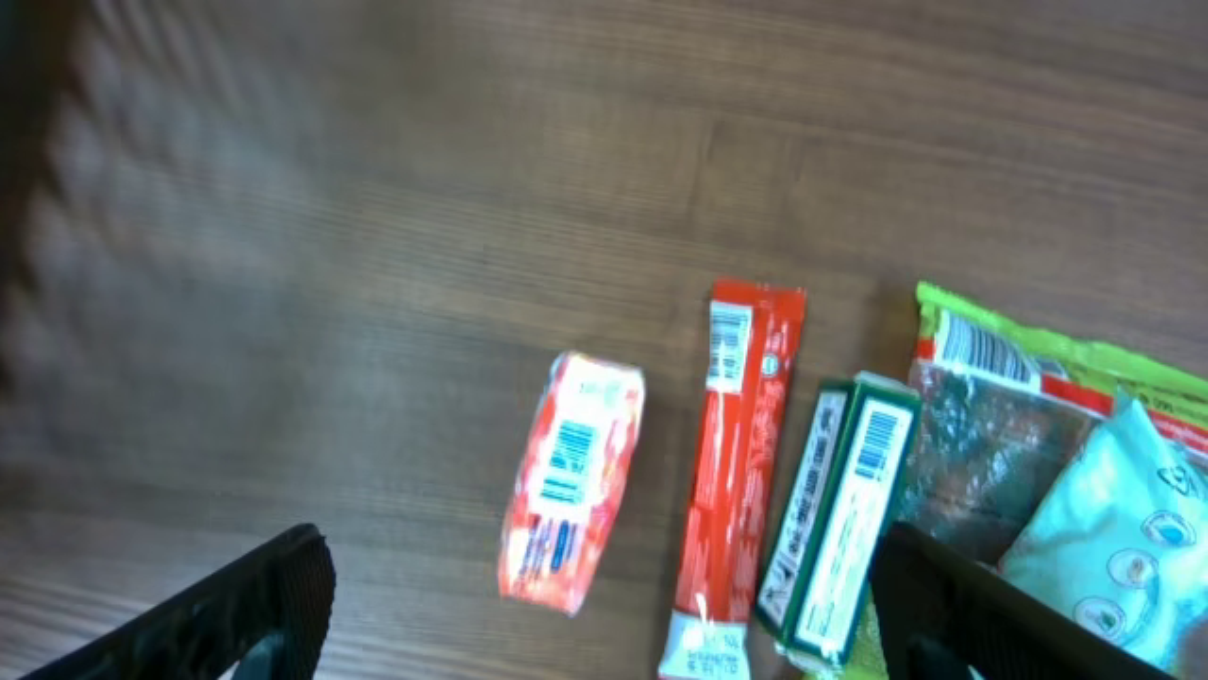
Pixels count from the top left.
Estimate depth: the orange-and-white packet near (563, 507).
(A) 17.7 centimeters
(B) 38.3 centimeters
(A)

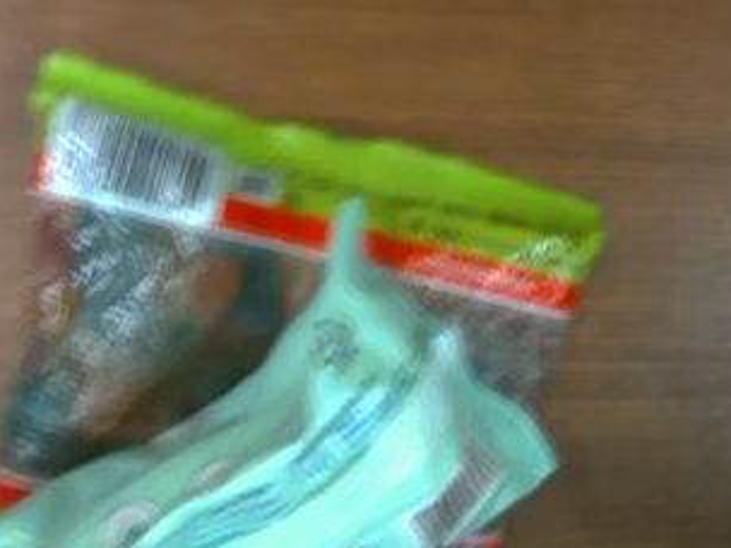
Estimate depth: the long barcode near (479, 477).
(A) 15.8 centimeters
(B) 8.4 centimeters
(A)

